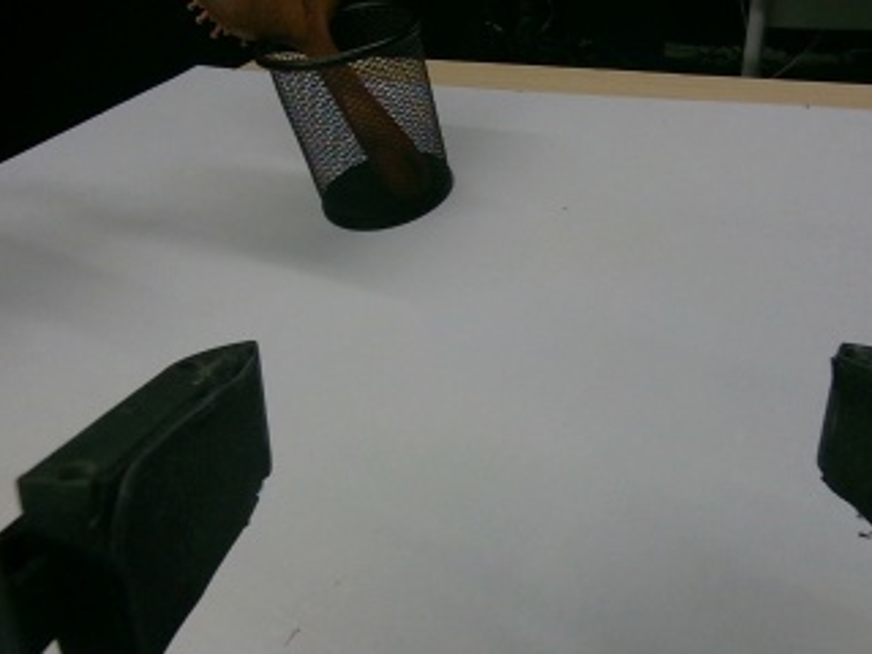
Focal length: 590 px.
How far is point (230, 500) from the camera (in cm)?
7.5
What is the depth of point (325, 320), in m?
0.29
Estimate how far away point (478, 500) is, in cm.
20.6
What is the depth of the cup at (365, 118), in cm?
31.4
